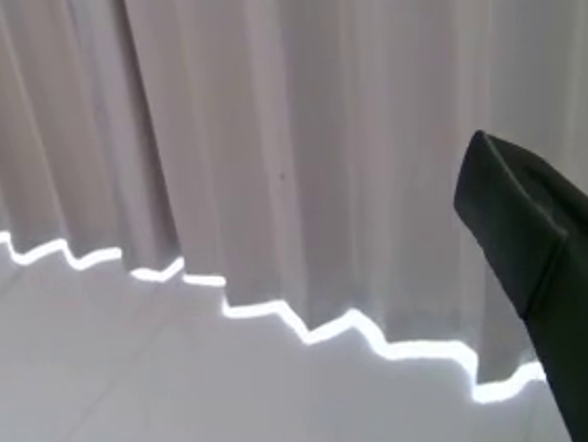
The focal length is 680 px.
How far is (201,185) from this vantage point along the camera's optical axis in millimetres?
1529

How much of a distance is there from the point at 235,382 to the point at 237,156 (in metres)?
0.457

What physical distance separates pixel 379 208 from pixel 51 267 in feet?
2.855

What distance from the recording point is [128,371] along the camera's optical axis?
143.1cm

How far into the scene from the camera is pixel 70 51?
144.4cm

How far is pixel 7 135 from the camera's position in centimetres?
165.1

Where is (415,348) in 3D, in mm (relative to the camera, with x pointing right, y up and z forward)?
(226, -247, 1432)

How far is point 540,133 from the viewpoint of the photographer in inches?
48.99

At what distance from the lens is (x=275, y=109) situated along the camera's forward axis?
129.9cm

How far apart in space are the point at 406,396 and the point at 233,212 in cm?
49.5

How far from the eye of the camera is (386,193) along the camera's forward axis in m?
1.369

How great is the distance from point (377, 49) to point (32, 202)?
40.27 inches

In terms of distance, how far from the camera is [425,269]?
145.4cm

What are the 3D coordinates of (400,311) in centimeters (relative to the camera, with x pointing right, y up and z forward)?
(20.8, -18.2, 149.2)

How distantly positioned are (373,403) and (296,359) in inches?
6.92

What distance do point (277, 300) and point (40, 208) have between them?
0.694 metres

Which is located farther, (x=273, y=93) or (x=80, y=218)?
(x=80, y=218)

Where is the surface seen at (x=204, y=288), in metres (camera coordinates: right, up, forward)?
(-0.215, -0.158, 1.620)

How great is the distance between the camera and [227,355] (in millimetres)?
1452
